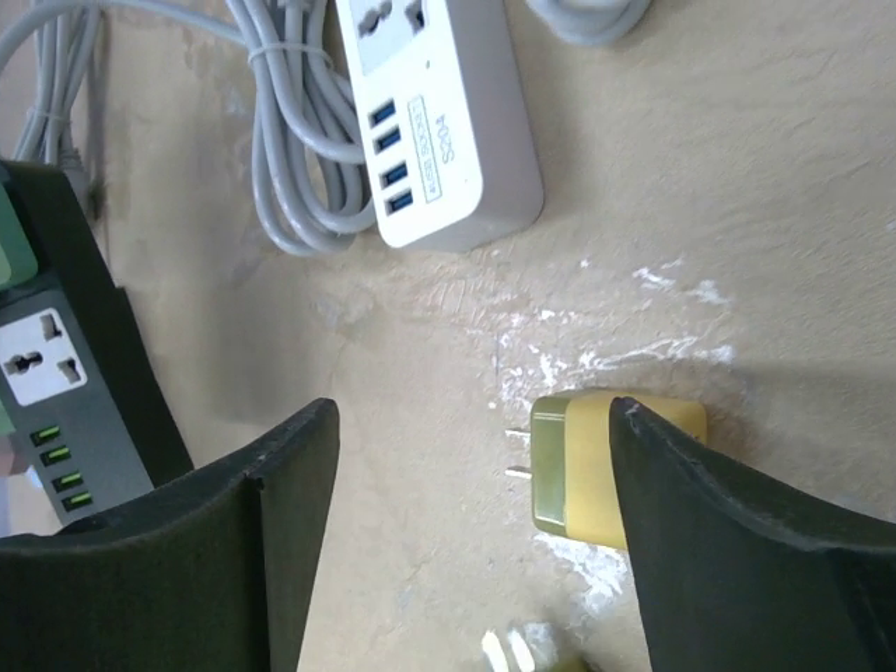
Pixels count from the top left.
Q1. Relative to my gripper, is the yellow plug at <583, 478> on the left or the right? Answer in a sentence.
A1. For alignment with the yellow plug at <583, 478>, the direction of travel is right.

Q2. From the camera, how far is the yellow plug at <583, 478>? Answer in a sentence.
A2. The distance from the camera to the yellow plug at <583, 478> is 6.6 in.

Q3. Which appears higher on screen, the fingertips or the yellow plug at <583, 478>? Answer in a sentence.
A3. The fingertips are higher in the 2D image.

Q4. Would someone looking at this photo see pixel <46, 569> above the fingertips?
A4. No.

